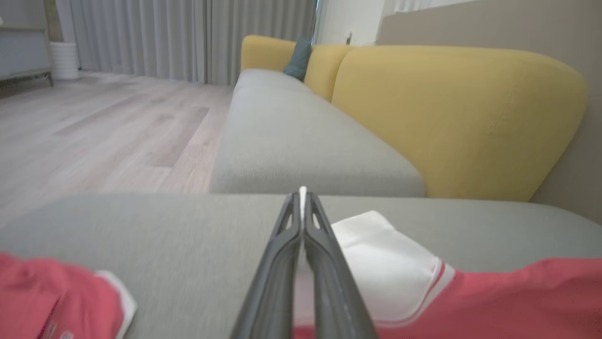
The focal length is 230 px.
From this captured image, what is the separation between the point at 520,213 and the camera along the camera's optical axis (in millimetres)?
426

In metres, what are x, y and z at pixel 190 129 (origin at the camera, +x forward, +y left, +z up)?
(1.588, 0.769, 0.347)

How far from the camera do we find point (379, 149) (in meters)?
0.695

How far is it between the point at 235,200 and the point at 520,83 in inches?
25.42

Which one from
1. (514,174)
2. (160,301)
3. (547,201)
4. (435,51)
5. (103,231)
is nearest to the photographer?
(160,301)

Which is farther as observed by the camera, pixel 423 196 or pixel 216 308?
pixel 423 196

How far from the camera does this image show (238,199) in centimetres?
34.1

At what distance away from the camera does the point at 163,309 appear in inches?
7.10

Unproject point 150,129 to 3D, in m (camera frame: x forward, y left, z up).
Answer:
(1.486, 0.988, 0.330)

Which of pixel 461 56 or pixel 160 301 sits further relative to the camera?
pixel 461 56

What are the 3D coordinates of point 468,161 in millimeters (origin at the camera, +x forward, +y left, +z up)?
(570, -422, 46)

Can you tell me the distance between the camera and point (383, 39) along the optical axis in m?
1.521

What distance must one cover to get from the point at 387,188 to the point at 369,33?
1.625 m

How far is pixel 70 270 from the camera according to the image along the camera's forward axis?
0.175m

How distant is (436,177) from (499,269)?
1.391 feet

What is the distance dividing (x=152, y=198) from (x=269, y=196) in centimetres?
16.8

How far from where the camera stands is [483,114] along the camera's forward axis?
1.742 feet

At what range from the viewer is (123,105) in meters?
1.852

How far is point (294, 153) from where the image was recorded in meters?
0.564

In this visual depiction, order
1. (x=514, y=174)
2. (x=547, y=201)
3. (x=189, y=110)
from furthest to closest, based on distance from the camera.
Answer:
1. (x=189, y=110)
2. (x=547, y=201)
3. (x=514, y=174)

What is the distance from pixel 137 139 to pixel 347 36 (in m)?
1.913

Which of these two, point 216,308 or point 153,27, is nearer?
point 216,308

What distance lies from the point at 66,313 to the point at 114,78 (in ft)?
11.799
